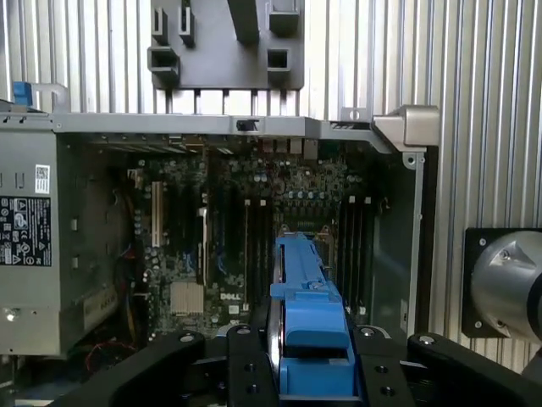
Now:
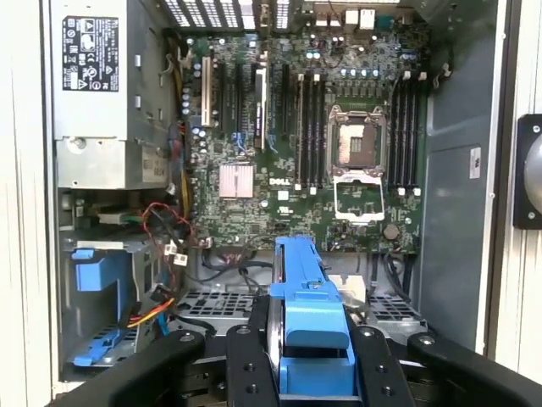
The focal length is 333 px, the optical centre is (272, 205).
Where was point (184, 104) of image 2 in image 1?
[136, 225]
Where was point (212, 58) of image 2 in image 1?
[162, 181]
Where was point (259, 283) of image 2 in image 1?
hidden
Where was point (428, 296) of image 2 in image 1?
out of view
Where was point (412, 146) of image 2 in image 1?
[359, 264]
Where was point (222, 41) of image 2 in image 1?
[172, 162]
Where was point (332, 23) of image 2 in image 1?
[278, 149]
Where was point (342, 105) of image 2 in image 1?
[290, 224]
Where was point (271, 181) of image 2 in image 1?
[222, 295]
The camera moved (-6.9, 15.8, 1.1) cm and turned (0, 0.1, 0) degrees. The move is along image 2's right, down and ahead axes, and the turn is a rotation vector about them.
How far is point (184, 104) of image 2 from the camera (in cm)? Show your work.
Same point in image 1: (136, 225)
Lens distortion: small
Without the rotation = (136, 225) rotated by (0, -0.1, 0) degrees = (135, 225)
Shift in y = 225 - 104 = 121 px
Pixels from centre = 225 - 205 = 20 px
Depth = (focal length · move down - pixels from centre · move ahead) / shift = (333 · 15.8 - 20 · 1.1) / 121 = (5261.4 - 22) / 121 = 5239.4 / 121 = 43.3 cm
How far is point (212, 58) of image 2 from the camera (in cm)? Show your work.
Same point in image 1: (162, 181)
Lens distortion: small
Without the rotation = (162, 181) rotated by (0, -0.1, 0) degrees = (161, 181)
Shift in y = 181 - 58 = 123 px
Pixels from centre = 181 - 205 = -24 px
Depth = (focal length · move down - pixels from centre · move ahead) / shift = (333 · 15.8 - (-24) · 1.1) / 123 = (5261.4 - (-26.4)) / 123 = 5287.8 / 123 = 43.0 cm
